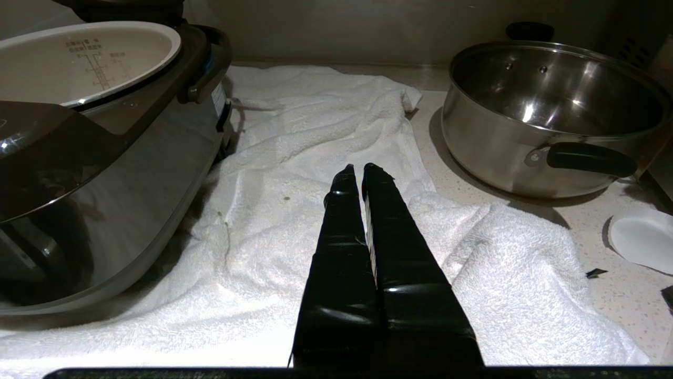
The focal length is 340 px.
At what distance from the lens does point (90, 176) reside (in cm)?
23.4

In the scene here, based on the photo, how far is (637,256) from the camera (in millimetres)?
374

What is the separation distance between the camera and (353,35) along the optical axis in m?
0.62

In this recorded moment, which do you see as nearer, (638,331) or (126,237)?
(126,237)

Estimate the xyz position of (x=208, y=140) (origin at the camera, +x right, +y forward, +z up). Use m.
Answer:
(-0.147, 0.392, 0.059)

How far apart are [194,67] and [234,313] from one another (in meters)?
0.25

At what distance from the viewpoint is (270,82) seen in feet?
1.99

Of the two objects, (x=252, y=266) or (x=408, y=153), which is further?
(x=408, y=153)

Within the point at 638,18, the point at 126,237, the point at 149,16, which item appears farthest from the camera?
the point at 638,18

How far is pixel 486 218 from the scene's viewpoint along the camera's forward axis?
329mm

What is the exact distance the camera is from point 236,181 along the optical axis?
43.3 centimetres

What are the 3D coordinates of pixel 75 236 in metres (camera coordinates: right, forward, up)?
(-0.186, 0.242, -0.032)

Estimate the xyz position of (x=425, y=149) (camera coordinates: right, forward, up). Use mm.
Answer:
(137, 514, 64)

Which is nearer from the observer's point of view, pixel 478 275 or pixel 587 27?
pixel 478 275

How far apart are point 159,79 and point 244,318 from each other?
0.778 ft

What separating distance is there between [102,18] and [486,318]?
0.55 m

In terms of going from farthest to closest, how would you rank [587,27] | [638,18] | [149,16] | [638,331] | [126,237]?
1. [587,27]
2. [638,18]
3. [149,16]
4. [638,331]
5. [126,237]

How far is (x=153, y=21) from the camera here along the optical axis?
43.0 centimetres

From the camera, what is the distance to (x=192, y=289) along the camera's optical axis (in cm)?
33.1

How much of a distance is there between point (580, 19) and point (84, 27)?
73.5cm

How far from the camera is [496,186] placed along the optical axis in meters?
0.44

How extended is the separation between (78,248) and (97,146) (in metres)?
0.08

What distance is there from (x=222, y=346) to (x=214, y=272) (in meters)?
0.08
